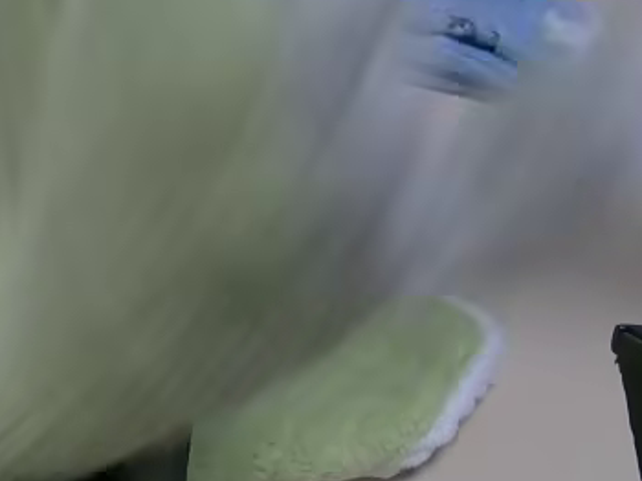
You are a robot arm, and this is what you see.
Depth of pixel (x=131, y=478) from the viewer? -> 3.3 inches.
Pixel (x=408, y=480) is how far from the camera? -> 8.2 inches.
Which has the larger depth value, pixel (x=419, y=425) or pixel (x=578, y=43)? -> Pixel (x=578, y=43).
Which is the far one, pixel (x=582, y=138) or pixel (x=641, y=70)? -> Pixel (x=641, y=70).
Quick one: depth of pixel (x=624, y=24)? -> 25.2 inches.
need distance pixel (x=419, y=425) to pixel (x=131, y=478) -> 6.0 inches.
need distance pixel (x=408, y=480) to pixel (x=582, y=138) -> 11.5 inches.
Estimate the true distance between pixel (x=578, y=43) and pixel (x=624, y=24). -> 8.1 inches.
